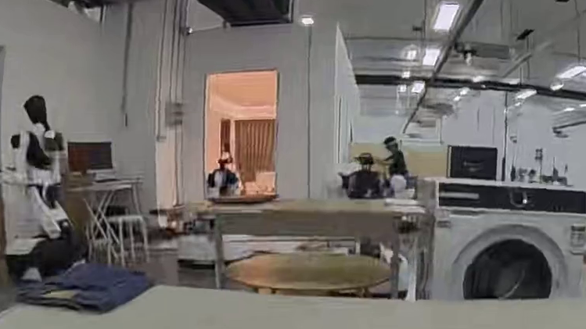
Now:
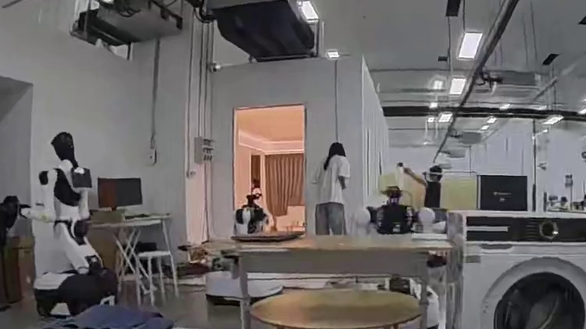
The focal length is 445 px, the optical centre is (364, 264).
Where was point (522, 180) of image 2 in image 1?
[492, 152]
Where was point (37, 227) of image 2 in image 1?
[7, 192]
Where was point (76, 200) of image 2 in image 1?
[47, 164]
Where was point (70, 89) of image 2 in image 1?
[42, 52]
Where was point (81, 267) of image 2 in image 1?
[53, 232]
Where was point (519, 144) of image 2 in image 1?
[491, 117]
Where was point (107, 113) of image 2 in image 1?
[79, 77]
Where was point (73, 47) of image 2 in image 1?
[46, 9]
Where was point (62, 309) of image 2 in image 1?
[33, 274]
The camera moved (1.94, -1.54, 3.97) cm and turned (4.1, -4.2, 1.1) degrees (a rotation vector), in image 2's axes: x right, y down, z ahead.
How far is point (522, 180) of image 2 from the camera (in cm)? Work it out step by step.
Match in image 1: (492, 152)
Lens distortion: too large to triangulate
Depth ≈ 764.2 cm
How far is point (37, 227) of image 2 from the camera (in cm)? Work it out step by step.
Match in image 1: (7, 192)
Lens distortion: too large to triangulate
Depth ≈ 397.4 cm
